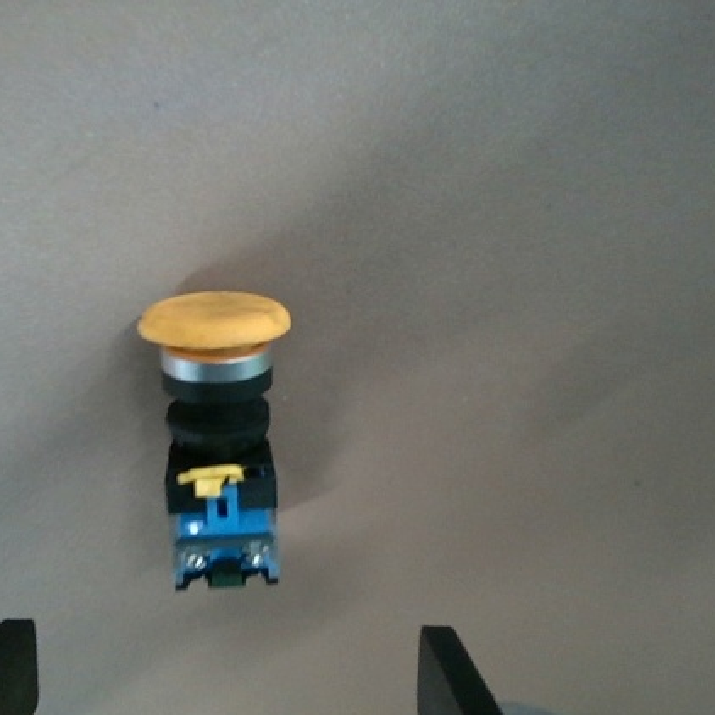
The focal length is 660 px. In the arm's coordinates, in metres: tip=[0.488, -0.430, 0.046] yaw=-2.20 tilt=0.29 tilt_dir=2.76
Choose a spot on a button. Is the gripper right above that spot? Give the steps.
Button: at (216, 434)
Where the gripper would land: (225, 542)
Gap right in the image ≈ -0.001 m
Gap up in the image ≈ 0.052 m
Image right, in the arm's axes = (cos(yaw), sin(yaw)) = (cos(-2.20), sin(-2.20)) = (-0.589, -0.808)
Image up, in the arm's axes = (-sin(yaw), cos(yaw)) = (0.808, -0.589)
Move = gap right · image right + gap up · image up = -0.001 · (-0.589, -0.808) + 0.052 · (0.808, -0.589) = (0.043, -0.030) m
Target = tip + move = (0.488, -0.430) + (0.043, -0.030) = (0.531, -0.460) m
Distance to move = √(0.043² + (-0.030)²) = 0.052 m
Lined up (within 0.02 m)? 0.052 ≥ 0.02, so no
